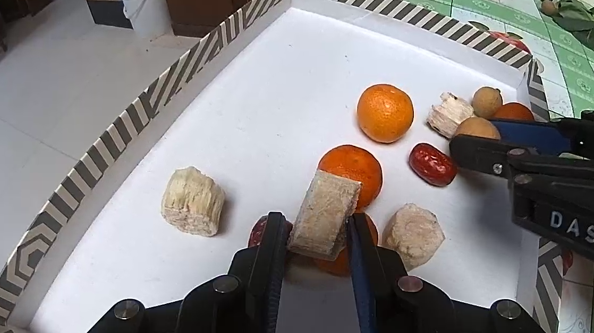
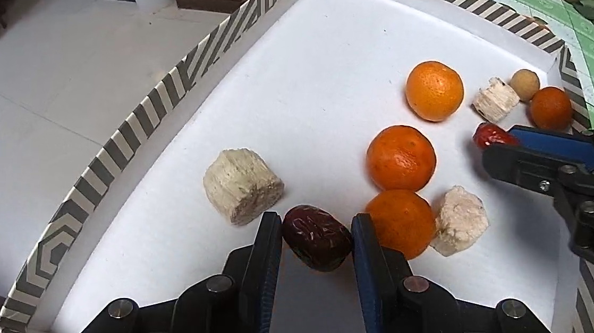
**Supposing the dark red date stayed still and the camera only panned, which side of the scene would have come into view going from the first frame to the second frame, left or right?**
Right

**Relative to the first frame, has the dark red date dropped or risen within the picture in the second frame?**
Dropped

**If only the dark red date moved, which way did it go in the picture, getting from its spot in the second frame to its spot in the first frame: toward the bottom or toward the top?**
Toward the top

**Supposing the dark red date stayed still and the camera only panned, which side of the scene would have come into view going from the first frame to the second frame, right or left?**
Right

